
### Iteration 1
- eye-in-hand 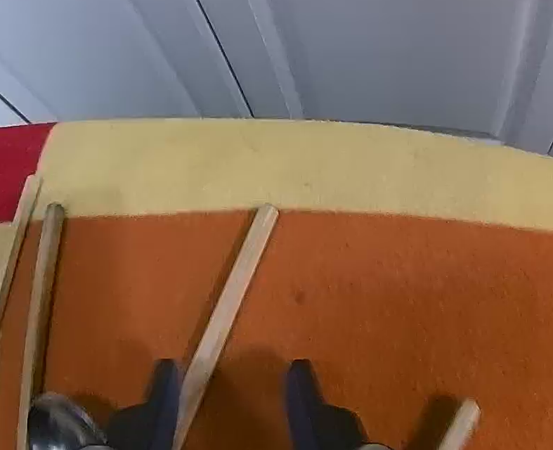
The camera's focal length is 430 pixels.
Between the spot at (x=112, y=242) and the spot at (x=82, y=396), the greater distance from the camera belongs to the spot at (x=112, y=242).
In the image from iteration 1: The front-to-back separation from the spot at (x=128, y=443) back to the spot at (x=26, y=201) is 4.5in.
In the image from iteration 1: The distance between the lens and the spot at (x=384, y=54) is 18.5in.

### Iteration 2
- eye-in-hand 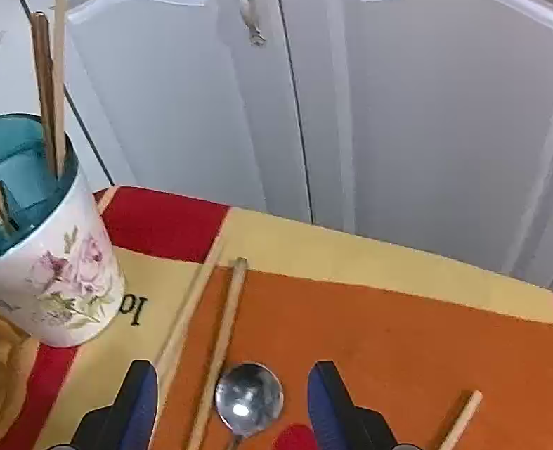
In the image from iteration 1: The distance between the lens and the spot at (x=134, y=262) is 6.4in.
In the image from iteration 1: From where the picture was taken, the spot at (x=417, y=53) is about 17.9in away.

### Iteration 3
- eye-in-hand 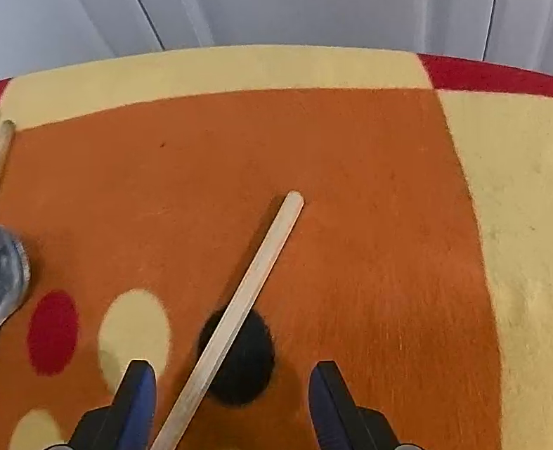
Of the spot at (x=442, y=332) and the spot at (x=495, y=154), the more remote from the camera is the spot at (x=495, y=154).
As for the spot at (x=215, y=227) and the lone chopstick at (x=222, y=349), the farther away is the spot at (x=215, y=227).
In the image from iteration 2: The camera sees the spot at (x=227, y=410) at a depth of 9.0in.
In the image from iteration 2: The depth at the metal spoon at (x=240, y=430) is 8.9in.
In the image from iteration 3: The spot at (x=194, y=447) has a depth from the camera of 5.0in.
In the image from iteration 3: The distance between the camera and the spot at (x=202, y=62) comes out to 8.5in.
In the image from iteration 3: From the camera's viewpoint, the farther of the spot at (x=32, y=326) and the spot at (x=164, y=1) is the spot at (x=164, y=1).
